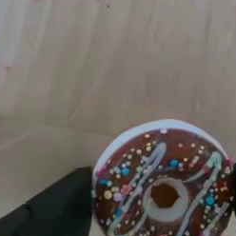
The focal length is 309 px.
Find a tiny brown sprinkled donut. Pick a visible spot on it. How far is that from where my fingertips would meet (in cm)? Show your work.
Where the fingertips would meet: pixel (159, 173), depth ≈ 11.0 cm
Tiny brown sprinkled donut: pixel (163, 204), depth ≈ 9.6 cm
Ahead = object depth - fingertip depth = 9.6 - 11.0 = -1.4 cm
Right of the fingertips ≈ 0.0 cm
Down from the fingertips ≈ 0.7 cm
Straight-line distance = √(ahead² + right² + down²) = √((-1.4)² + 0.0² + 0.7²) = 1.6 cm
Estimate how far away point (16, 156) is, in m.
0.12
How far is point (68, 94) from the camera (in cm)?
11.9
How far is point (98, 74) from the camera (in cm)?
11.9
